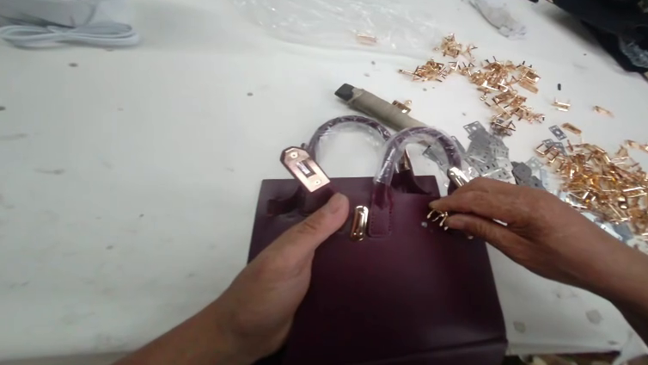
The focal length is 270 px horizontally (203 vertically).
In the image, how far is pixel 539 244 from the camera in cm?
17.8

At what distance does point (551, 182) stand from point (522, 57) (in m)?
0.301

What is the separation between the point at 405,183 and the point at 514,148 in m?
0.179

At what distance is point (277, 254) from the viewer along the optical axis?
19.8 centimetres

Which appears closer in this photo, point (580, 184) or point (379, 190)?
point (379, 190)

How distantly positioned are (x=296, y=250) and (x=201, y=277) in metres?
0.120

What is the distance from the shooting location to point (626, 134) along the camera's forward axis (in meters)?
0.340

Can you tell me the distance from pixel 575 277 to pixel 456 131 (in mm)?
229

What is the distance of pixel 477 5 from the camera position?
1.221ft

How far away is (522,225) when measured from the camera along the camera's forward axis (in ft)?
0.592

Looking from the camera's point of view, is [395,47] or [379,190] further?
[395,47]

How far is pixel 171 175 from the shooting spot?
1.004ft

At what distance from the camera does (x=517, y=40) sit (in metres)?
0.364

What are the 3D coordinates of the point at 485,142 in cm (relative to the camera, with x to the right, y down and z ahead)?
(21.0, -6.4, 31.5)

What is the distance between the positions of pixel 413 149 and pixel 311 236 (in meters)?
0.183

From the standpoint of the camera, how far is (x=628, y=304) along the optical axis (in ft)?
0.523

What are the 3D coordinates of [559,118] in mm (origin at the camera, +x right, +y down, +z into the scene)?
(364, -122, 333)

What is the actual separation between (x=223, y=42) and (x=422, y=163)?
311 mm

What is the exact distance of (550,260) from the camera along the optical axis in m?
0.177

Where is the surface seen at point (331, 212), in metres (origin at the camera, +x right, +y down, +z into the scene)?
(0.007, 0.026, 0.196)

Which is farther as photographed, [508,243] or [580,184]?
[580,184]
